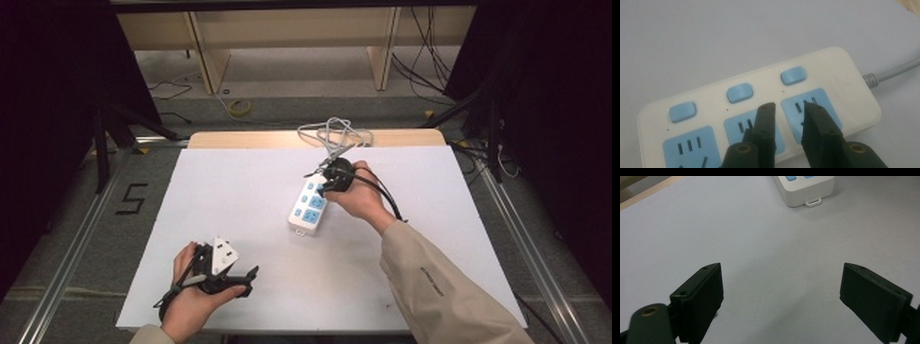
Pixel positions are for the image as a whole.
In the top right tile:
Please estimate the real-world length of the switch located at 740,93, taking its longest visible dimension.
1.9 centimeters
